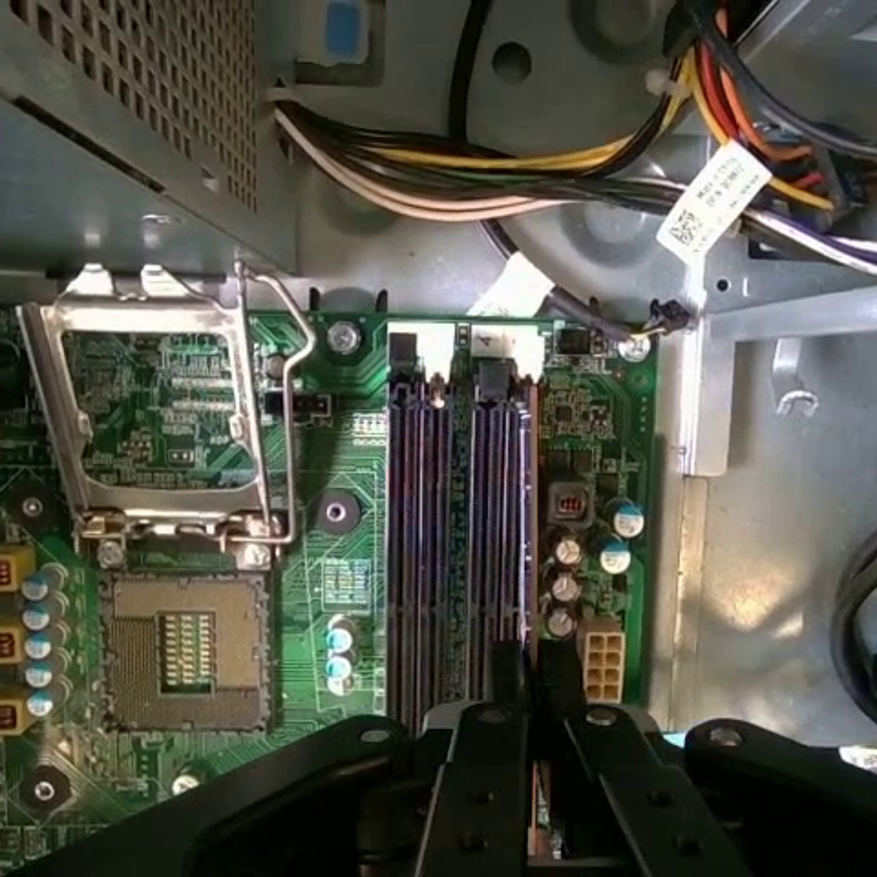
(1) If I drag the ram seen at [527, 528] straight toward the open processor socket seen at [181, 642], which way does it move in the image, left or right?
Solution: Left.
(2) Which way should the open processor socket seen at [181, 642] slide to get closer to the centre of the photo, left or right?
Solution: Right.
